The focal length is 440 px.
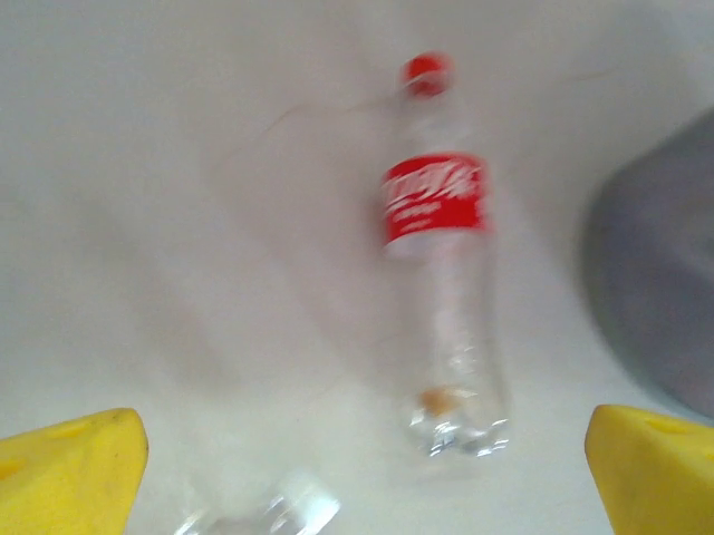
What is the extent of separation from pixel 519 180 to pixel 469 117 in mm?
62

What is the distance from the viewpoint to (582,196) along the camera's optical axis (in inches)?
13.46

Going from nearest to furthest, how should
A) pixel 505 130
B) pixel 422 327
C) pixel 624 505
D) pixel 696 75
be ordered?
pixel 624 505 → pixel 422 327 → pixel 505 130 → pixel 696 75

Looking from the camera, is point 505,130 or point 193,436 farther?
point 505,130

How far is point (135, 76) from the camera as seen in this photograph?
0.924ft

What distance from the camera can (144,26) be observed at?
11.49 inches

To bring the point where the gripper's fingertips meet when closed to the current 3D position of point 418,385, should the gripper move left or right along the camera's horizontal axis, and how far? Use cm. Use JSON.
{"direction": "right", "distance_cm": 3.6}

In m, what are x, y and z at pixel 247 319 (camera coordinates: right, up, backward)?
(-0.065, -0.031, -0.259)

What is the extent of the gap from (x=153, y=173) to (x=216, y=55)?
98 millimetres

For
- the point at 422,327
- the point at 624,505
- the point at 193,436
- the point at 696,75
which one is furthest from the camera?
the point at 696,75

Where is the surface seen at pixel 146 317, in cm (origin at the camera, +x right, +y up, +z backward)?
(-11.9, -2.8, -24.6)

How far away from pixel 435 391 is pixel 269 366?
0.340ft

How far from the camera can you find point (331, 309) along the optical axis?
272 mm

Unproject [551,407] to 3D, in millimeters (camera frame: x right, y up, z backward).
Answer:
(129, -93, -289)

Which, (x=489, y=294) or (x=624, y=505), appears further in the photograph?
(x=489, y=294)

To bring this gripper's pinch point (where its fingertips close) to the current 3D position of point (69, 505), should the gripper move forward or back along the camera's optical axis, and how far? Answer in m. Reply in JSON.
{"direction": "back", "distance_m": 0.022}

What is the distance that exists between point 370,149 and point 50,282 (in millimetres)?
212

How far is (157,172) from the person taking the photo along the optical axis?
10.58 inches

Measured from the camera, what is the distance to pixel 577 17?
0.396 meters

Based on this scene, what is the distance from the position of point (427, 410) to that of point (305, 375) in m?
0.079

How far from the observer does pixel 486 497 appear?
0.867 ft

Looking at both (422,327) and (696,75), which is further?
(696,75)

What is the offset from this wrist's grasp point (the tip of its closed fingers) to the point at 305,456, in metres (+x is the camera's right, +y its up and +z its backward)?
(-0.031, -0.072, -0.153)

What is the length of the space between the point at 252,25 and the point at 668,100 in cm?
37.0

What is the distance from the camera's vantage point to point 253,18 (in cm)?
31.4

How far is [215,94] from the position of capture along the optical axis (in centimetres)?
29.2

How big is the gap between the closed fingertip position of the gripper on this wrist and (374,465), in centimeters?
17.9
